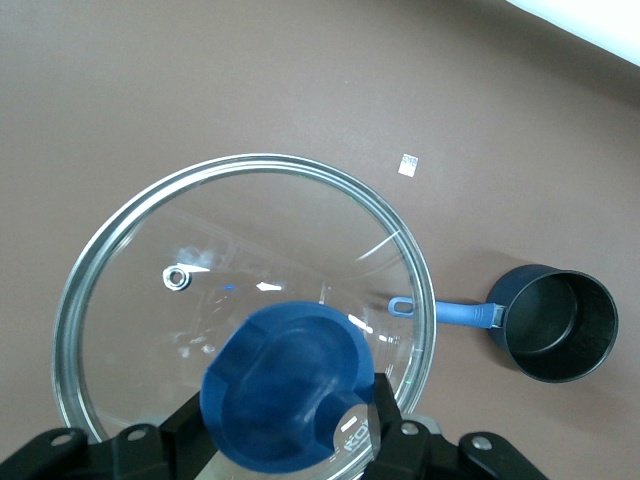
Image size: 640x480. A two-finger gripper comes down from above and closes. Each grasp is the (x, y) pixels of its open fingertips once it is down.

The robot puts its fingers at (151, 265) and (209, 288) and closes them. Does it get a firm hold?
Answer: Yes

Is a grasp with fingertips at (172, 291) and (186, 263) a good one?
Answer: Yes

